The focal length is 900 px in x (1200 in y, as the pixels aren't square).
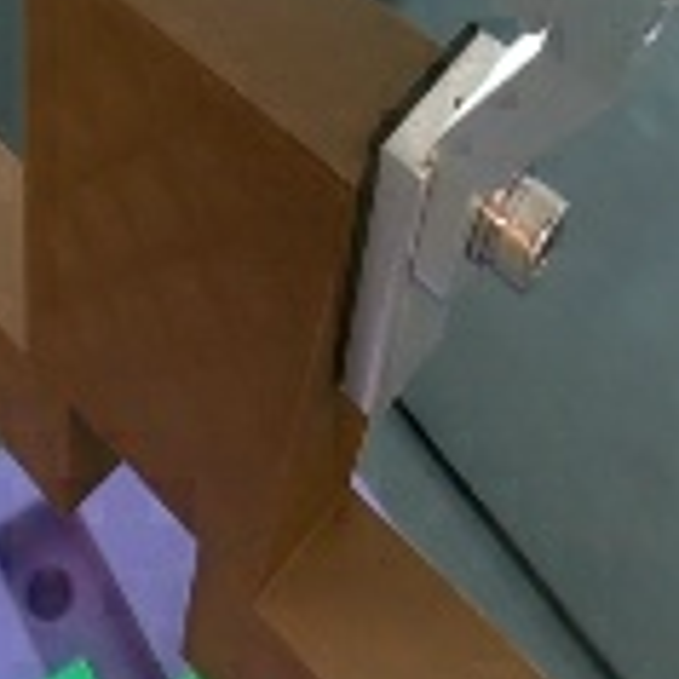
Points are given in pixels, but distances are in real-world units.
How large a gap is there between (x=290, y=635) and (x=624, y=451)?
27.1 centimetres

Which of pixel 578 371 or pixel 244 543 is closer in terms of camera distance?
pixel 244 543

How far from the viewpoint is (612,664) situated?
387 millimetres

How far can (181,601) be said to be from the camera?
12.07 inches

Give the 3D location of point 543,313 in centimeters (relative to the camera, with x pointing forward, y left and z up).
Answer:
(42.1, -8.9, 0.8)

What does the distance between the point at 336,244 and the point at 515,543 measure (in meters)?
0.317

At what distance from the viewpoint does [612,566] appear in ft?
1.290

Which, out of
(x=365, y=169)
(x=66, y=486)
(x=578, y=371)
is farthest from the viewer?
(x=578, y=371)

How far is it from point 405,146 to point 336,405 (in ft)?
0.137

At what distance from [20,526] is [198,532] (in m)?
0.181

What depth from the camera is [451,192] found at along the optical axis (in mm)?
114

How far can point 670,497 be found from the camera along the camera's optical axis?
38.8 cm

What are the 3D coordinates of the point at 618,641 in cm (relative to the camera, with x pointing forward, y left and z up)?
(38.8, -11.2, -9.3)

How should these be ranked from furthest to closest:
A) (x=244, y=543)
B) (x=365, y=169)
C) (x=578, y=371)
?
(x=578, y=371), (x=244, y=543), (x=365, y=169)

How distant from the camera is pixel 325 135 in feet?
0.380

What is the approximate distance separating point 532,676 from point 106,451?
9.5cm

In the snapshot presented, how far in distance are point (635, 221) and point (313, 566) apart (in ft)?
0.924

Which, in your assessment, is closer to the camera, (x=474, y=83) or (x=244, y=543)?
(x=474, y=83)

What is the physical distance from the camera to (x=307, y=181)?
4.53 inches

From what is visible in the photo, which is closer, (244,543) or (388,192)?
(388,192)

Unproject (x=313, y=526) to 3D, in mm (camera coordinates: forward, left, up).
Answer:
(171, 5, -27)

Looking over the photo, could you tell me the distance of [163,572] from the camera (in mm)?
311

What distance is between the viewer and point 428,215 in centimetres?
11.5
